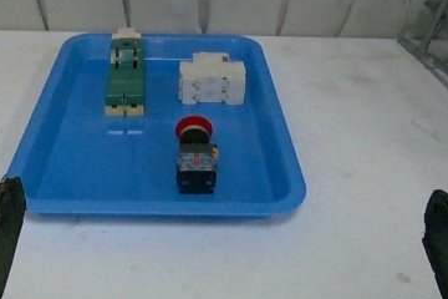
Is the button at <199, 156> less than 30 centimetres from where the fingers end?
no
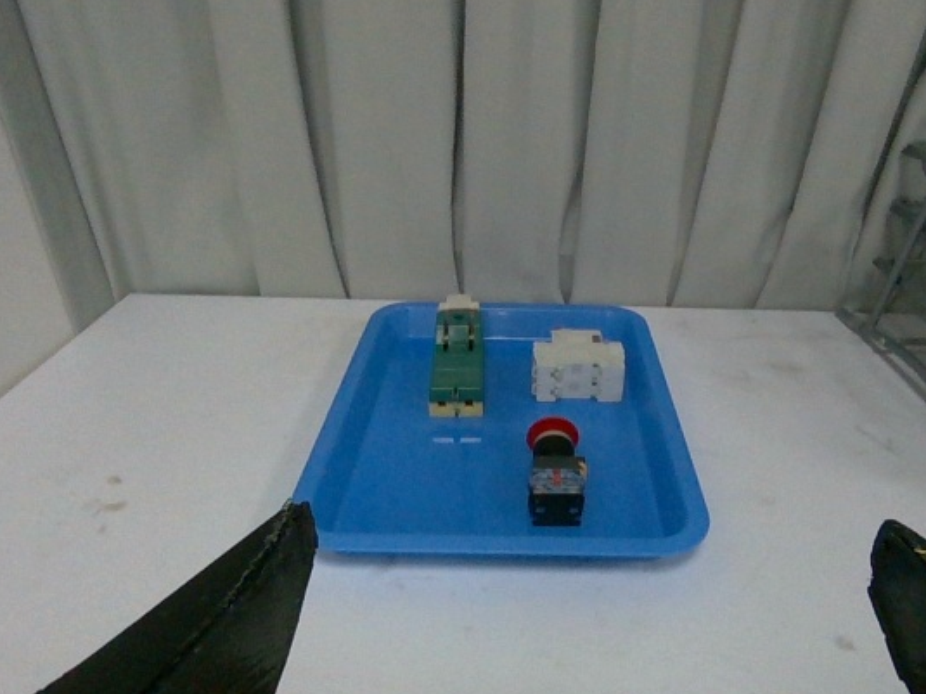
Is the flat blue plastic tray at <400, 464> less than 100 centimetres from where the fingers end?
yes
